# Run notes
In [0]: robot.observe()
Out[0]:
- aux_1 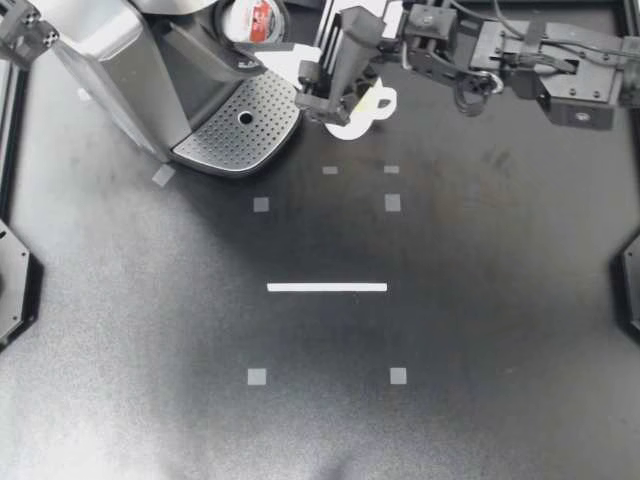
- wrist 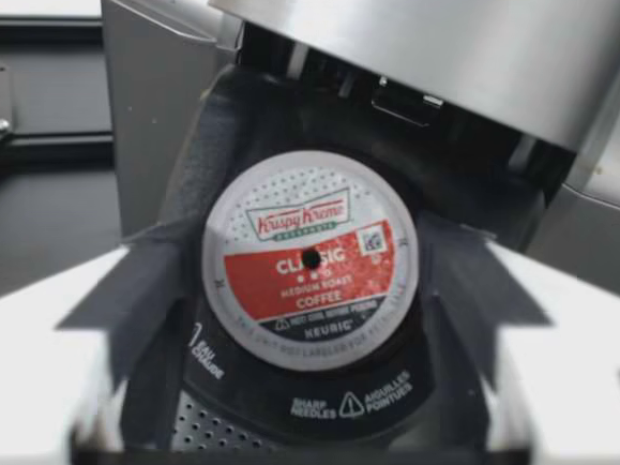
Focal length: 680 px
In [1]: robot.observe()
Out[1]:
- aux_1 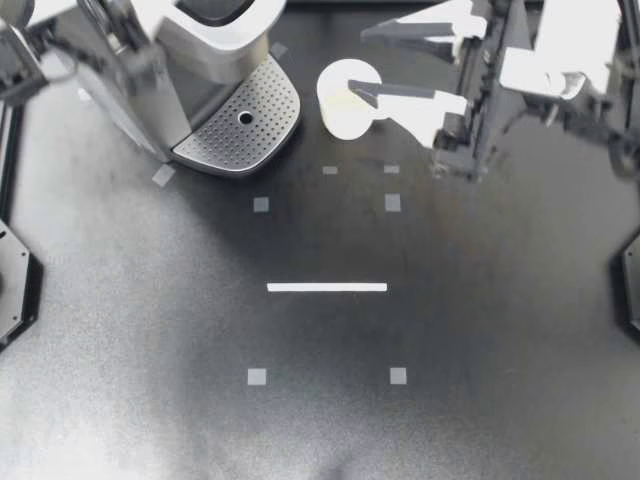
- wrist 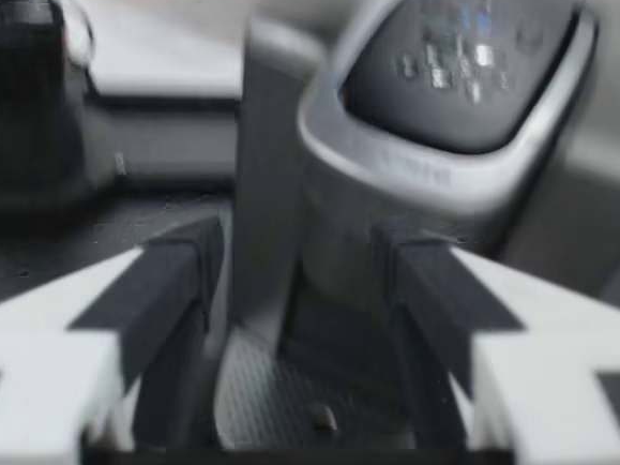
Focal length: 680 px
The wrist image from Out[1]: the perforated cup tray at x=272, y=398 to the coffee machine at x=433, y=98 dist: 0.279 m
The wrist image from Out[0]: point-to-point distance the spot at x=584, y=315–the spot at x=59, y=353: 0.055 m
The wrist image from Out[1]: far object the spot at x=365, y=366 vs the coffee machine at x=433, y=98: the spot at x=365, y=366
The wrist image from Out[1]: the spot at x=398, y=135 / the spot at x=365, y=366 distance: 0.250 m
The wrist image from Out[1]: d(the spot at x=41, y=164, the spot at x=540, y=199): 0.443 m
